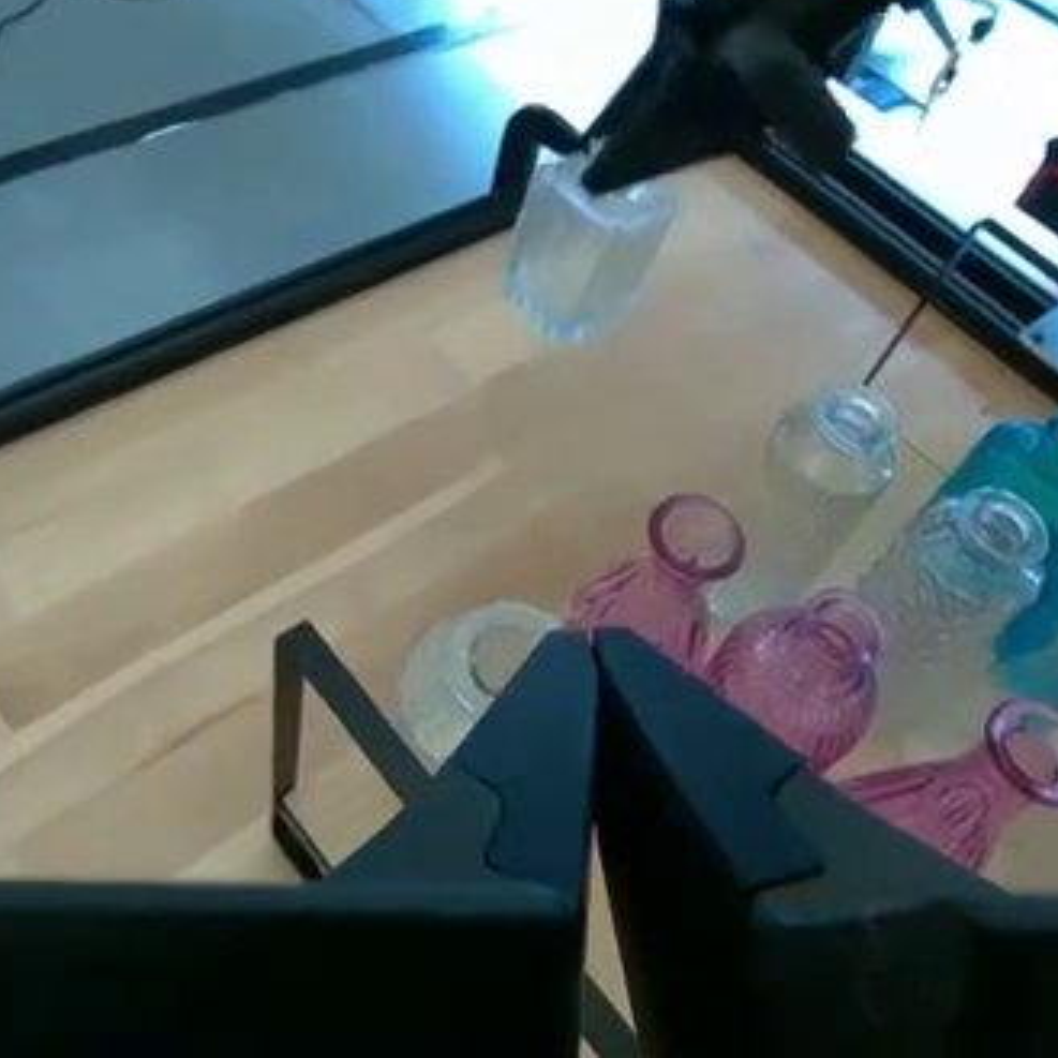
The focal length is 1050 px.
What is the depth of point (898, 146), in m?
0.863
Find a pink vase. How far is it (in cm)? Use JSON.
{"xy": [792, 660], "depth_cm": 37.0}
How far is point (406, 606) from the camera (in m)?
0.525
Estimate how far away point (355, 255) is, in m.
0.655
